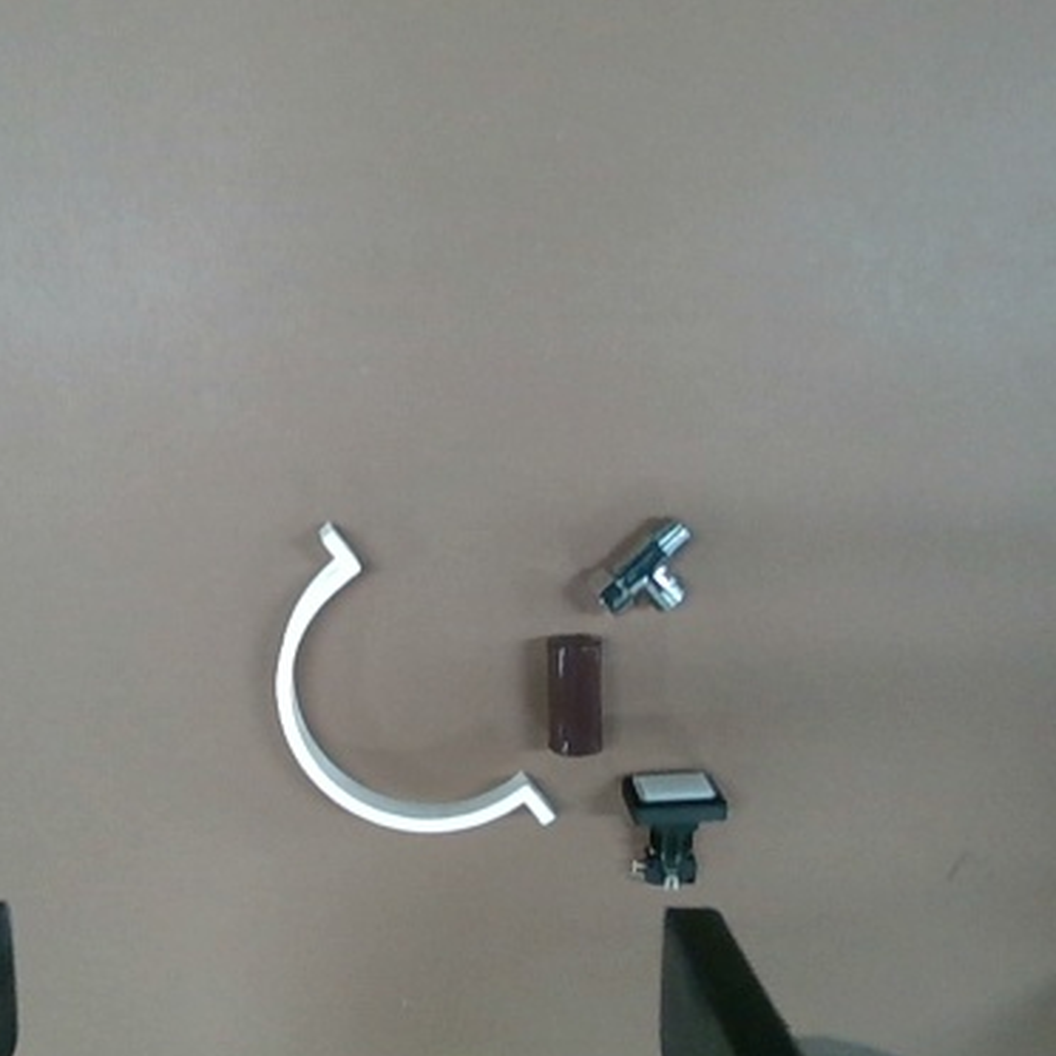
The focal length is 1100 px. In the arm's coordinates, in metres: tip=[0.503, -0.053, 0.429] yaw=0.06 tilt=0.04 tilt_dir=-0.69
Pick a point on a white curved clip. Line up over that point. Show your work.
White curved clip: at (432, 818)
Where the gripper would land: (365, 578)
Error right in the image ≈ 0.033 m
Error up in the image ≈ -0.129 m
Image right, in the arm's axes = (cos(yaw), sin(yaw)) = (cos(0.06), sin(0.06)) = (0.998, 0.060)
Image up, in the arm's axes = (-sin(yaw), cos(yaw)) = (-0.060, 0.998)
Move = error right × image right + error up × image up = 0.033 × (0.998, 0.060) + (-0.129) × (-0.060, 0.998) = (0.041, -0.127) m
Goal = tip + move = (0.503, -0.053) + (0.041, -0.127) = (0.544, -0.180) m
Distance to move = √(0.041² + (-0.127)²) = 0.133 m
Lined up to begin with (within 0.02 m)? 0.133 ≥ 0.02, so no
